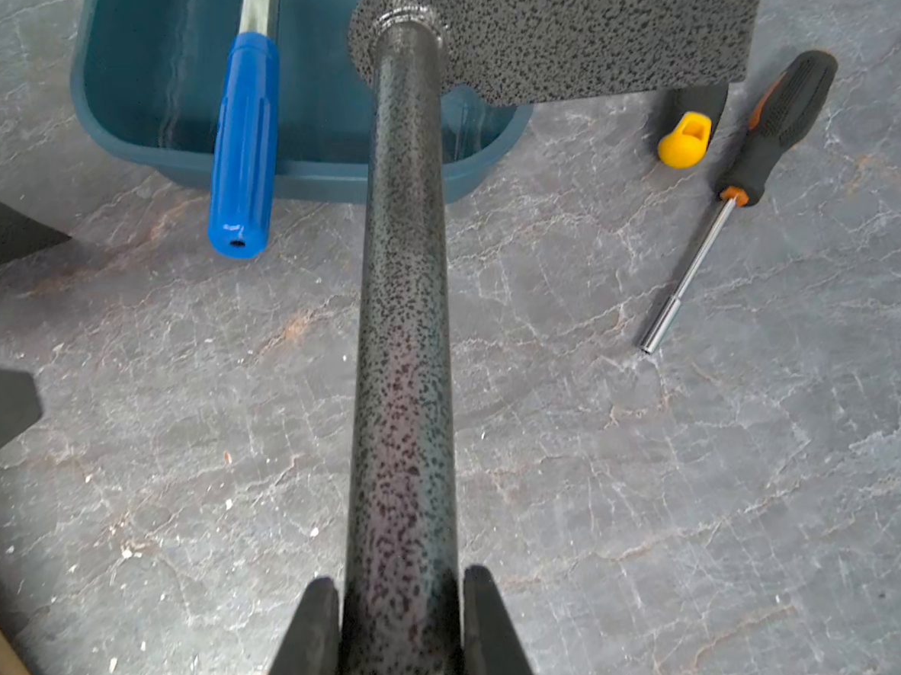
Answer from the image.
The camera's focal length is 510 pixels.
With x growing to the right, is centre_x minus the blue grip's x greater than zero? Yes.
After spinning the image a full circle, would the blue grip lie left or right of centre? Left.
